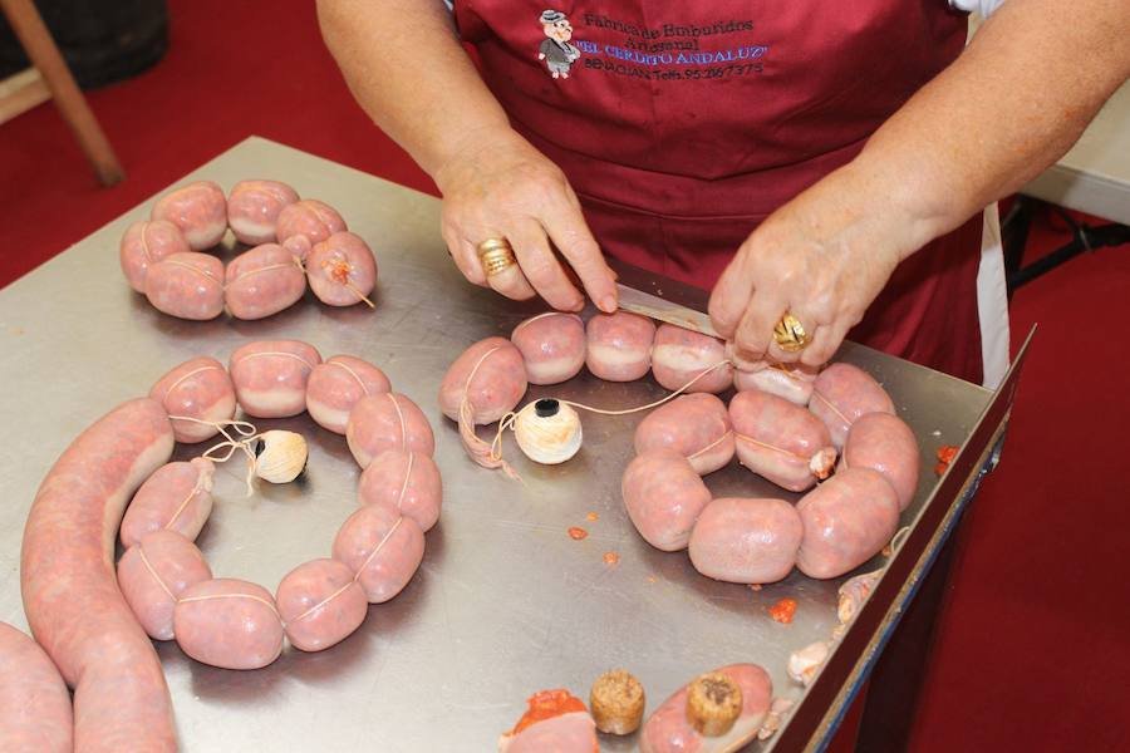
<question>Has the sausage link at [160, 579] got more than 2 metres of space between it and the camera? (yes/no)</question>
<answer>no</answer>
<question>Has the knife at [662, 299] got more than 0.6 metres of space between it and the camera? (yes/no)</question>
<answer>yes</answer>
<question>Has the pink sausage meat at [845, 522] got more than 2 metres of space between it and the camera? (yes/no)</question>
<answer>no</answer>
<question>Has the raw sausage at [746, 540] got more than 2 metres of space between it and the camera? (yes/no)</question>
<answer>no</answer>
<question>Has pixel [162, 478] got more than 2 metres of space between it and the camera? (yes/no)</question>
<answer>no</answer>
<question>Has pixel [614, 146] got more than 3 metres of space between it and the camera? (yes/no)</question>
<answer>no</answer>
